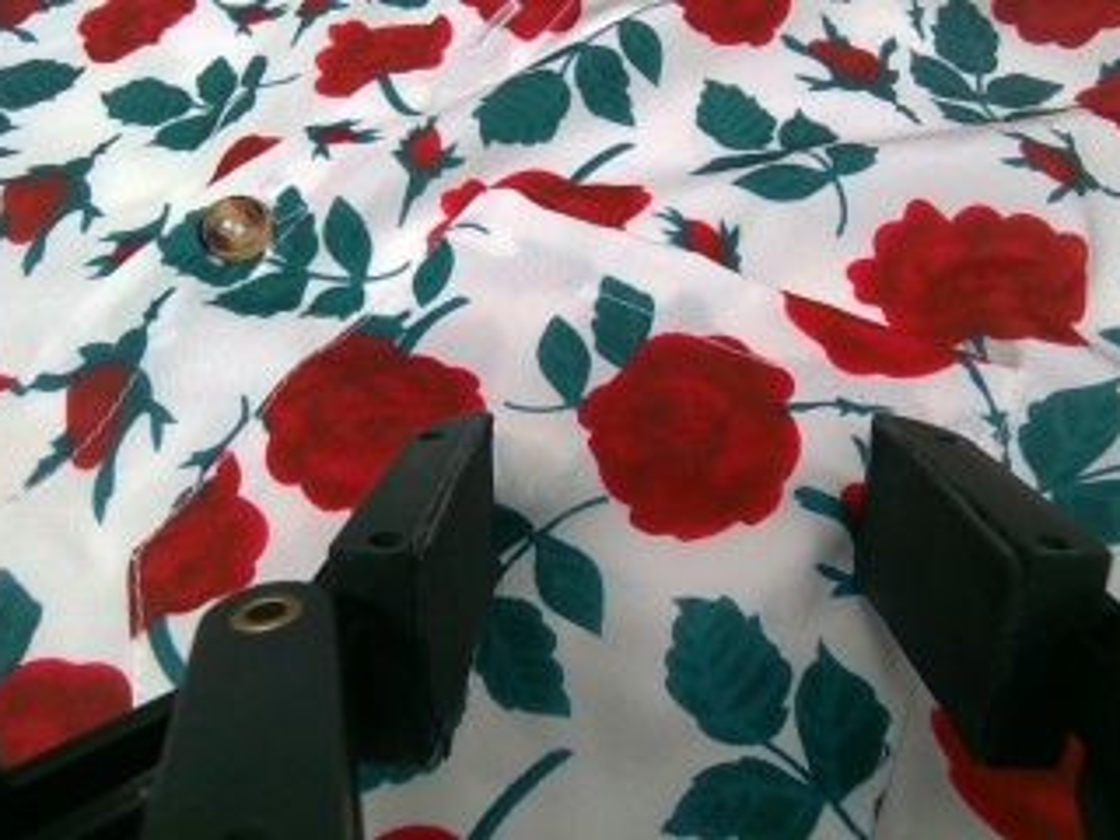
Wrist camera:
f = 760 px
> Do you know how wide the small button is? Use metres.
0.013 metres
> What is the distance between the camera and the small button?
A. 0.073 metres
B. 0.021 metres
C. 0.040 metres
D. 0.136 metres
D. 0.136 metres
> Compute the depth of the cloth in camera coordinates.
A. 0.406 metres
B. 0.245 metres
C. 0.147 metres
C. 0.147 metres
